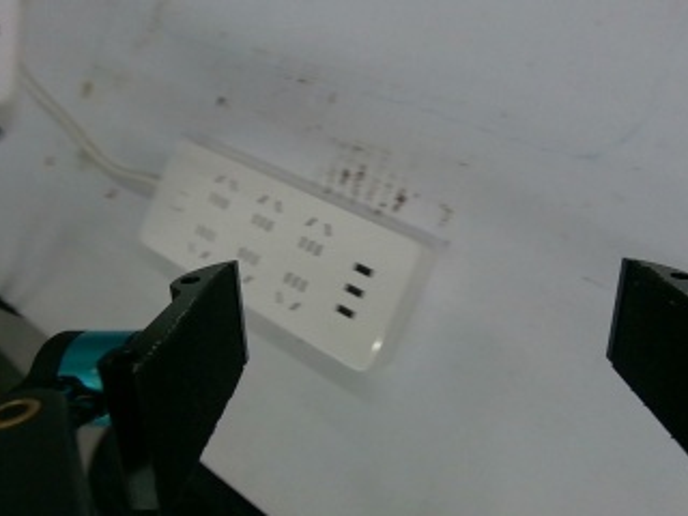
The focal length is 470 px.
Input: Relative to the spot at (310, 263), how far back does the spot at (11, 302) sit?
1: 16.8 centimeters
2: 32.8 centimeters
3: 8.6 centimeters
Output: 1
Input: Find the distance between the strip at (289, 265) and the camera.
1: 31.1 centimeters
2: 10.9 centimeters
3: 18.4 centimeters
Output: 1
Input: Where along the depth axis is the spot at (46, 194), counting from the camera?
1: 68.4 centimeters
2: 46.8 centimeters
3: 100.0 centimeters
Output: 2
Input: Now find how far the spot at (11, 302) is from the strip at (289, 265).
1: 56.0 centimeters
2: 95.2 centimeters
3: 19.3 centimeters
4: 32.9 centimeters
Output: 4
